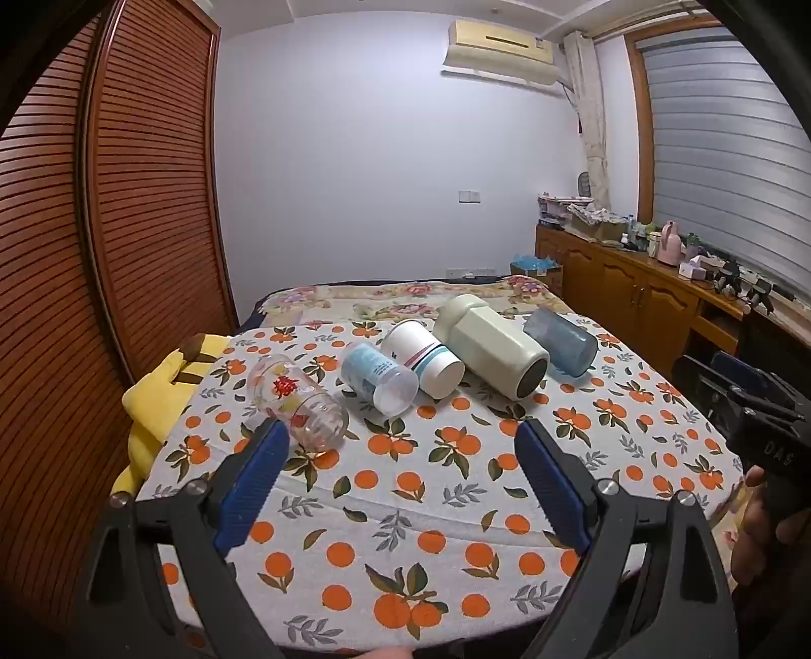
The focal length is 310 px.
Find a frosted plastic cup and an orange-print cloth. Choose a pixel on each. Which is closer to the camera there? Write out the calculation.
Frosted plastic cup: at (378, 378), depth ≈ 30.5 cm
Orange-print cloth: at (406, 487), depth ≈ 24.2 cm
Compare the depths: 24.2 < 30.5
Closer to the camera: orange-print cloth
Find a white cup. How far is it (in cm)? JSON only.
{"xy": [424, 363], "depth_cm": 33.5}
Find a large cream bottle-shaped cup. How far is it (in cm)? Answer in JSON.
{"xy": [489, 350], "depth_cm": 33.4}
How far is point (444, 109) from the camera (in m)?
1.789
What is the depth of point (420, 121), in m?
1.822
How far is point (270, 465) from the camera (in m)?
0.093
